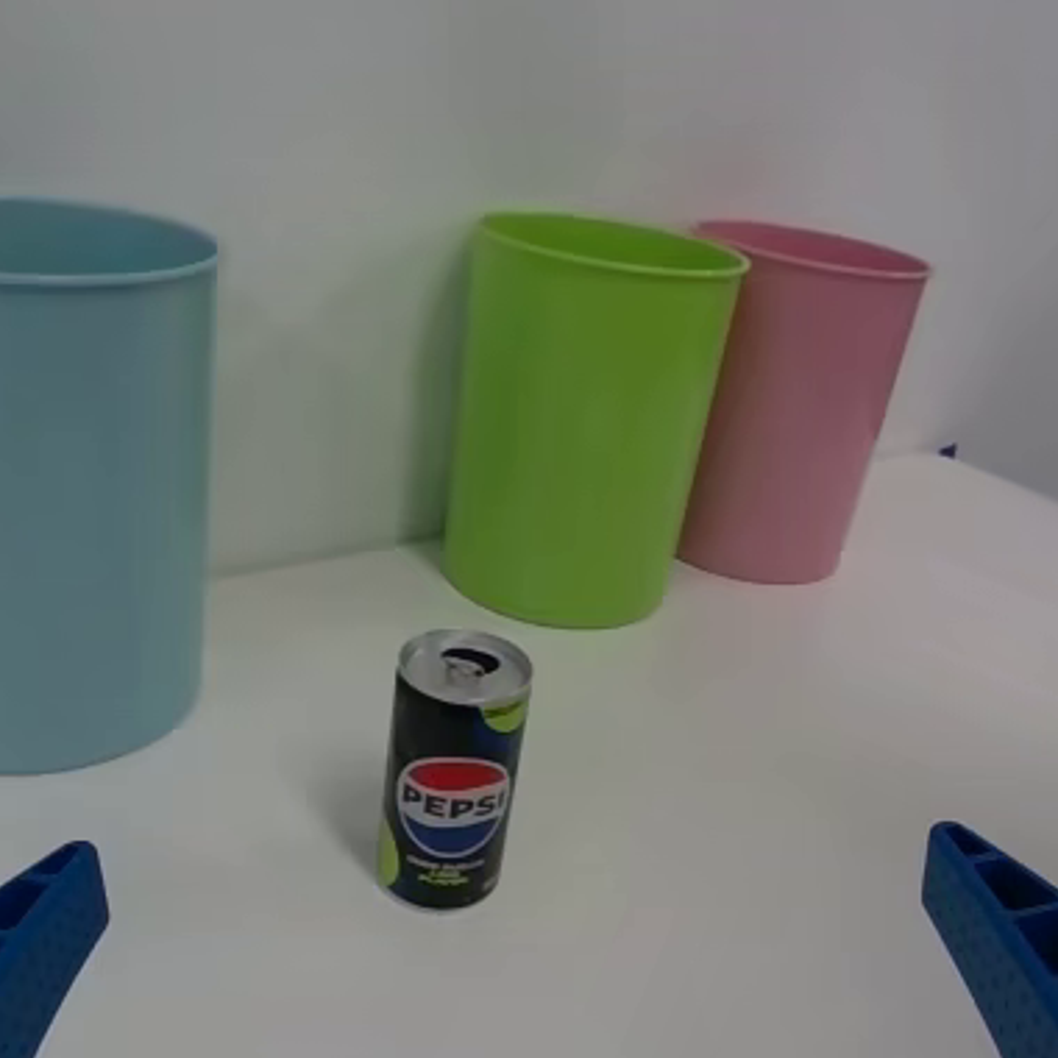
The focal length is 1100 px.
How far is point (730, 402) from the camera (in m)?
0.71
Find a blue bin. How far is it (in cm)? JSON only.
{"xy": [34, 430], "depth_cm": 41.4}
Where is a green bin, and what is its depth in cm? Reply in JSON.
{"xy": [586, 388], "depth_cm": 60.3}
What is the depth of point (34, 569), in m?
0.44
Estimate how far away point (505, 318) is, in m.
0.61
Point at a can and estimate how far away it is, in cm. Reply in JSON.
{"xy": [458, 728], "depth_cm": 40.2}
